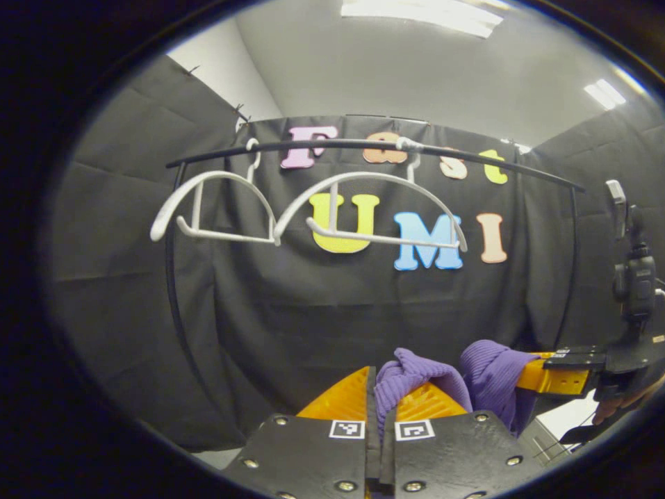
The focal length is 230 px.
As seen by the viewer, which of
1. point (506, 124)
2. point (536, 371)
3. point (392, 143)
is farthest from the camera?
point (506, 124)

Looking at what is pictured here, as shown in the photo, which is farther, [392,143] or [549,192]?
[549,192]

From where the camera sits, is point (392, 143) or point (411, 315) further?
point (411, 315)

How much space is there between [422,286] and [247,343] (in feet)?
2.97

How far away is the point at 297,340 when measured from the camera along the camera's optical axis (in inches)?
37.15

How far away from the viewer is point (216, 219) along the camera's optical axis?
104.1cm

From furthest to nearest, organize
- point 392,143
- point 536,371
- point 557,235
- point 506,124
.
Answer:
point 506,124 > point 557,235 > point 392,143 > point 536,371

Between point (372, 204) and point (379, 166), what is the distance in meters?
0.26

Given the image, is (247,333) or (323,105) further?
(323,105)

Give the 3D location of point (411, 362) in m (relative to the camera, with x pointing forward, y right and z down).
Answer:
(0.118, 0.047, 0.082)

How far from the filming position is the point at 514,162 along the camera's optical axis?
3.163 feet

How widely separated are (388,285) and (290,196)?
0.70 m

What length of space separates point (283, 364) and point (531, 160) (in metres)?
1.91

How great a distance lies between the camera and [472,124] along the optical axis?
83.84 inches

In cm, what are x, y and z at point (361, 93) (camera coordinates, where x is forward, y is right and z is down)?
(200.3, 22.6, -209.4)

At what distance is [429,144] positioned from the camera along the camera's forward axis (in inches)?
41.79

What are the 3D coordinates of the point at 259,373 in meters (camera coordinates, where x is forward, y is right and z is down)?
(0.925, -0.405, 0.698)

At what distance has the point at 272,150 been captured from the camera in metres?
0.34

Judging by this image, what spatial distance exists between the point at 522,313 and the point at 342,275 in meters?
1.06

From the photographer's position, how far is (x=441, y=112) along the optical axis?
2083 mm

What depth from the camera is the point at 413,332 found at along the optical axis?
945mm

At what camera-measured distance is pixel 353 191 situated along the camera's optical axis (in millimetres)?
1082

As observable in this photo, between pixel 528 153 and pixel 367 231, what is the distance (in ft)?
3.94
